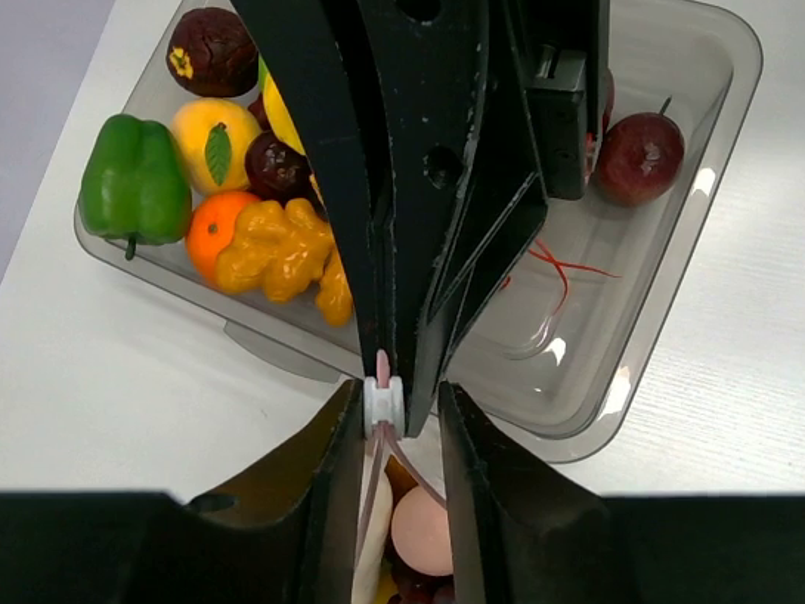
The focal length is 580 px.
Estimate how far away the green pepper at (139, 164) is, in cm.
42.0
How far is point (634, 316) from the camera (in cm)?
34.8
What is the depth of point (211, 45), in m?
0.420
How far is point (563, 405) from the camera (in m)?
0.413
